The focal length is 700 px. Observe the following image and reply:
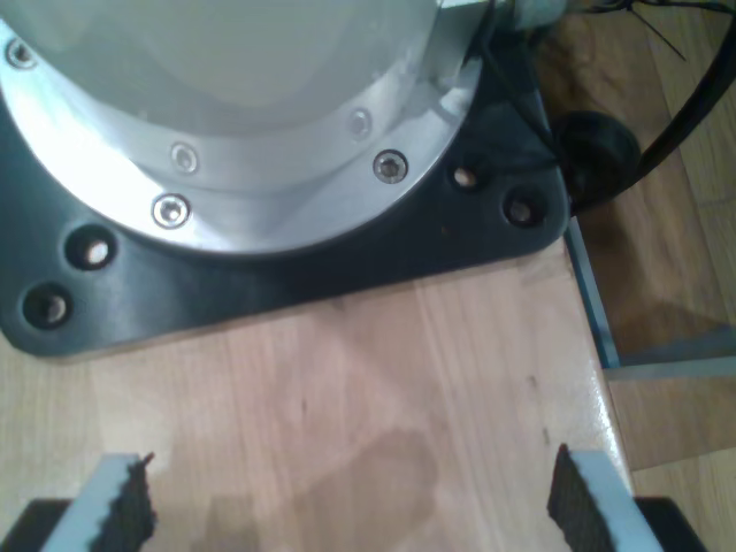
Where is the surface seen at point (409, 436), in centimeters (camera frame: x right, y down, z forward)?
(1.1, 4.1, 18.3)

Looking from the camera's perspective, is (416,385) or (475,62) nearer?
(475,62)

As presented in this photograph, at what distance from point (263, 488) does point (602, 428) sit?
0.090 meters

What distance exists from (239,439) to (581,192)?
0.113 meters

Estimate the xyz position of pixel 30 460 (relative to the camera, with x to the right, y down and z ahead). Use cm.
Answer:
(-8.4, 4.4, 17.6)

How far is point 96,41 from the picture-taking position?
8.1cm

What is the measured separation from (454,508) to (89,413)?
9.6 centimetres

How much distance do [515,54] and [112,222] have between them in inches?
4.00

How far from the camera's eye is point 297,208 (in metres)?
0.151

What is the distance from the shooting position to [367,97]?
4.35 inches

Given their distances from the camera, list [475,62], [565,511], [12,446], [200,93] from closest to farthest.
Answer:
[200,93] < [565,511] < [475,62] < [12,446]

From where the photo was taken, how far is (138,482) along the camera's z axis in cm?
12.2

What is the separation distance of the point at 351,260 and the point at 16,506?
0.102m

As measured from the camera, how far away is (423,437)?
0.602ft

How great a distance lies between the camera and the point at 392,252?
169 mm

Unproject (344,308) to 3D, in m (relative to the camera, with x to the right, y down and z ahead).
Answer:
(-0.007, 0.007, 0.187)

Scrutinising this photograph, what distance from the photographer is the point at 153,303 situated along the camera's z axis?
180 mm

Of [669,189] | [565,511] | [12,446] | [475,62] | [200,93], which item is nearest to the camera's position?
[200,93]

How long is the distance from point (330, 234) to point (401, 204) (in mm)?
22

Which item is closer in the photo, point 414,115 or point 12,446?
point 414,115

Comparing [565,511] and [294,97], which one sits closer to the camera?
[294,97]

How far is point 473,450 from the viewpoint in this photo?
0.184 metres

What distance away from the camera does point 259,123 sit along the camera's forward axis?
104 mm
